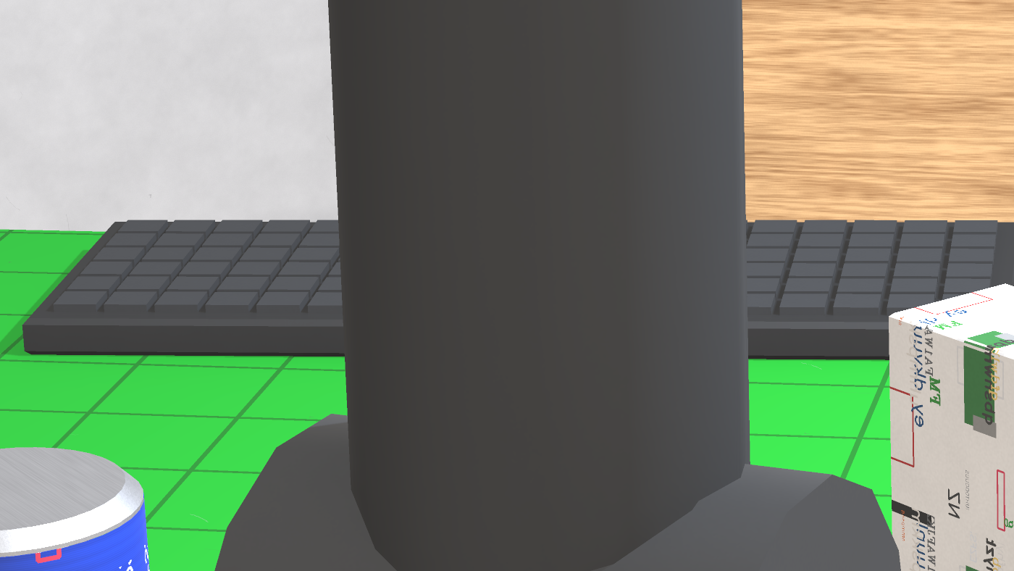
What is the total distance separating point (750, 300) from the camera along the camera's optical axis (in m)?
1.385

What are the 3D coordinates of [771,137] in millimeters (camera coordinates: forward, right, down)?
(2180, 148, -83)

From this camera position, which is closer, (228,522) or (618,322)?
(618,322)

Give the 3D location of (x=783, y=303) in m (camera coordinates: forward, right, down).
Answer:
(1.379, 0.098, 0.007)

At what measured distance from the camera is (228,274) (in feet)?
4.741

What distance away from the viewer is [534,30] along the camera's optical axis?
600mm

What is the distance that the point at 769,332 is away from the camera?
4.492 ft

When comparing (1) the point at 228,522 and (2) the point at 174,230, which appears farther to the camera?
(2) the point at 174,230

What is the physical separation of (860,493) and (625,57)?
3.74 inches

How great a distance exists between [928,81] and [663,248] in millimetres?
1551

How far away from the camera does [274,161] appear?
402.4 cm

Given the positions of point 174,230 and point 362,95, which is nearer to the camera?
point 362,95

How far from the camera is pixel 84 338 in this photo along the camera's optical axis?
1.410m

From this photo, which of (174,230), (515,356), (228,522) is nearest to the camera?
(515,356)

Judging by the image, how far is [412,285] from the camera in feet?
2.028

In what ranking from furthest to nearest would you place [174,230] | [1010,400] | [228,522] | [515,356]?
[174,230]
[228,522]
[1010,400]
[515,356]

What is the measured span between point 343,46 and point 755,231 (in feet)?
2.804

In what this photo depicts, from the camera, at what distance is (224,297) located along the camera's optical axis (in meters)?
1.417

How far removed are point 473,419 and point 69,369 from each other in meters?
0.794

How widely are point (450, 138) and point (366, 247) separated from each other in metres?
0.028

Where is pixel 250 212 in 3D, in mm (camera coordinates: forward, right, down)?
(4024, -266, -76)

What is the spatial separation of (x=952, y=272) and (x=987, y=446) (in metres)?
0.546

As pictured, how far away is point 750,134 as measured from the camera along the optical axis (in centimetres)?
218.3
